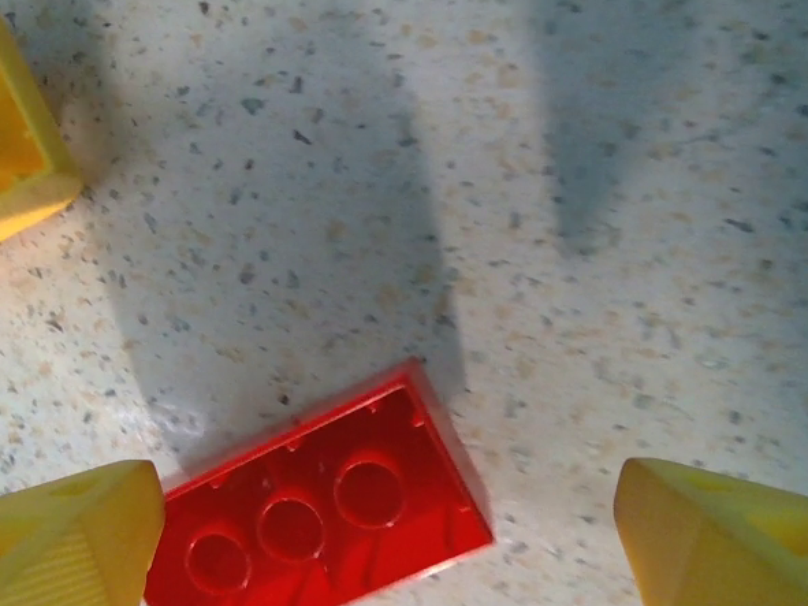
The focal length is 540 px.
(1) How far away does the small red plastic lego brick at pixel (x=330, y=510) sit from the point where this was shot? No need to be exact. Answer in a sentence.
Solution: The range from the camera to the small red plastic lego brick at pixel (x=330, y=510) is 97 millimetres.
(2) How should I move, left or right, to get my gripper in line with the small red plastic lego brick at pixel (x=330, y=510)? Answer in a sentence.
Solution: The lateral correction needed for the small red plastic lego brick at pixel (x=330, y=510) is to the left.
